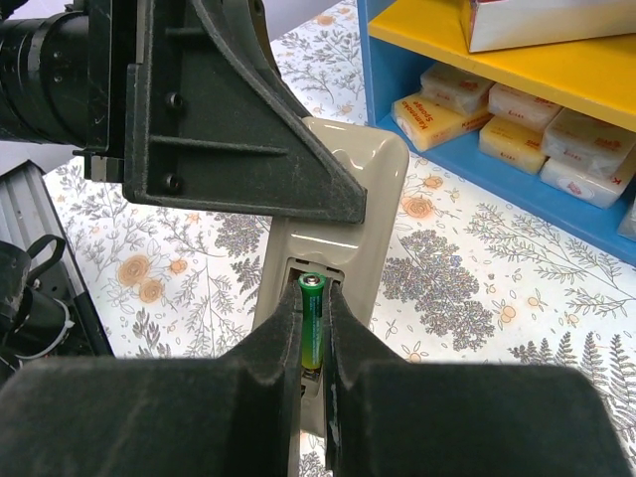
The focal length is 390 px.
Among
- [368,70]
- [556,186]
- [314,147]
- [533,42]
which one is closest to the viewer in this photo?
[314,147]

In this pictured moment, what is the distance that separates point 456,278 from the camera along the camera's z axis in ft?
1.232

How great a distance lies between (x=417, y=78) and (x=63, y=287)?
488 millimetres

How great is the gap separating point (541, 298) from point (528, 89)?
181 mm

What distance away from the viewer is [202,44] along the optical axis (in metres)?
0.140

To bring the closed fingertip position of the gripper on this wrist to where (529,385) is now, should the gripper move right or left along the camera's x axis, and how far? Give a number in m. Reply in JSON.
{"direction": "right", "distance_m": 0.019}

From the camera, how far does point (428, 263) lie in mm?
389

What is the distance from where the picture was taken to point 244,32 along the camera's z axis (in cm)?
17.3

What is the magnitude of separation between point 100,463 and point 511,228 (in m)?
0.423

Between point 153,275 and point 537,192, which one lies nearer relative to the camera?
point 537,192

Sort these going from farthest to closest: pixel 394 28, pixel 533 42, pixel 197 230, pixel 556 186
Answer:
pixel 197 230 > pixel 556 186 > pixel 394 28 > pixel 533 42

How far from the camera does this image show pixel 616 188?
1.157 feet

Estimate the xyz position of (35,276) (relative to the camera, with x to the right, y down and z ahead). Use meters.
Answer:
(-0.334, 0.040, 0.455)

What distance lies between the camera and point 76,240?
0.490 metres

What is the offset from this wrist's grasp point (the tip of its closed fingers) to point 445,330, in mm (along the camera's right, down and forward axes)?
(116, 60, 202)

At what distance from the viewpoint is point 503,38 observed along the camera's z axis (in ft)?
1.021

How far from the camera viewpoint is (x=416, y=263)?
15.40 inches

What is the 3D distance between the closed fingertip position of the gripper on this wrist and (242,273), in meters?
0.284

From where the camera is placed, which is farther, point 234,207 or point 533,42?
point 533,42

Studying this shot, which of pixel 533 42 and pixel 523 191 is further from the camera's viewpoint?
pixel 523 191

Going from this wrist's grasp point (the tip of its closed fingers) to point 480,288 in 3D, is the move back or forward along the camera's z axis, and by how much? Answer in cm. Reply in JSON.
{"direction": "forward", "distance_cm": 21.7}

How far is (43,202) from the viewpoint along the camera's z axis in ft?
1.787

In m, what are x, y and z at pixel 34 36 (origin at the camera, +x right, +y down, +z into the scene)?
(-0.117, -0.085, 0.158)

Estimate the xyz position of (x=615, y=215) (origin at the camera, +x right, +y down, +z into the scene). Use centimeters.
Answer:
(28.2, -2.6, 36.6)

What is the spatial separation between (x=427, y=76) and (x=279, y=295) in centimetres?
37.1

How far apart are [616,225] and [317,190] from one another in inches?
14.05

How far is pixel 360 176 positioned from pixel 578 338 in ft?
0.973
